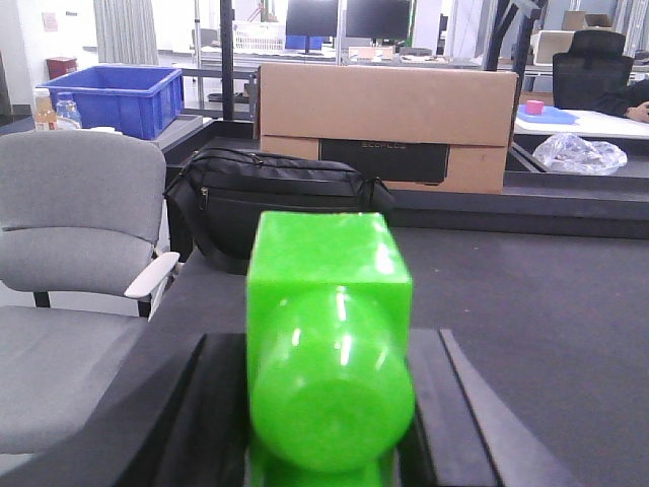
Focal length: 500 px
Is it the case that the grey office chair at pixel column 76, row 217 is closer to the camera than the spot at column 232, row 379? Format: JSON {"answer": false}
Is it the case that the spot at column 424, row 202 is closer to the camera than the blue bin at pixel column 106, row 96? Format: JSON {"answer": true}
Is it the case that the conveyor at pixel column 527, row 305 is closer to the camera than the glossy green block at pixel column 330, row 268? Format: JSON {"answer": false}
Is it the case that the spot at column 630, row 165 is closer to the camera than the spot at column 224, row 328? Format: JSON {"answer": false}
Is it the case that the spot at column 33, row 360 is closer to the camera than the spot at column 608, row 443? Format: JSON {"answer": false}
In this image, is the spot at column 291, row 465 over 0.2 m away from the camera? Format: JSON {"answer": false}
